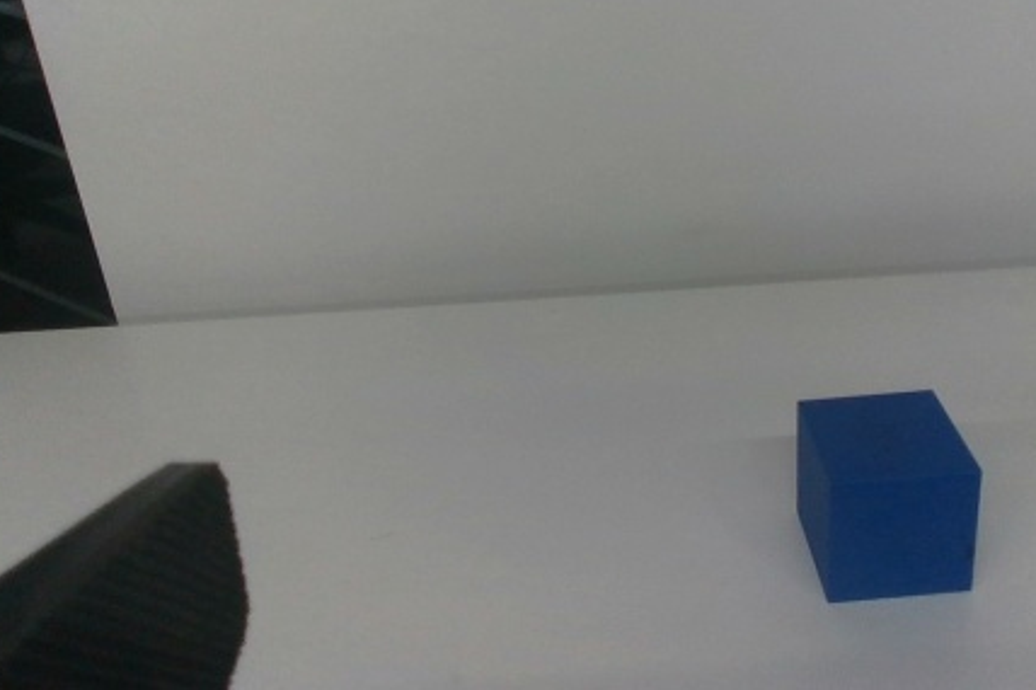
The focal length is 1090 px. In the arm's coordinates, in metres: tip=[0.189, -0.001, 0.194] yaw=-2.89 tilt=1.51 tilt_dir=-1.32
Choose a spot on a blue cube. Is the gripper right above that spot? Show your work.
Blue cube: at (889, 468)
Spot straight below the gripper: below the image
Offset right in the image: about 0.079 m
Offset up in the image: about 0.196 m
Image right, in the arm's axes = (cos(yaw), sin(yaw)) = (cos(-2.89), sin(-2.89)) = (-0.969, -0.249)
Image up, in the arm's axes = (-sin(yaw), cos(yaw)) = (0.249, -0.969)
Move = offset right * image right + offset up * image up = 0.079 * (-0.969, -0.249) + 0.196 * (0.249, -0.969) = (-0.028, -0.210) m
Goal = tip + move = (0.189, -0.001) + (-0.028, -0.210) = (0.161, -0.211) m
Distance to move = sqrt((-0.028)^2 + (-0.210)^2) = 0.212 m
Lined up (within 0.02 m)? 0.212 >= 0.02, so no
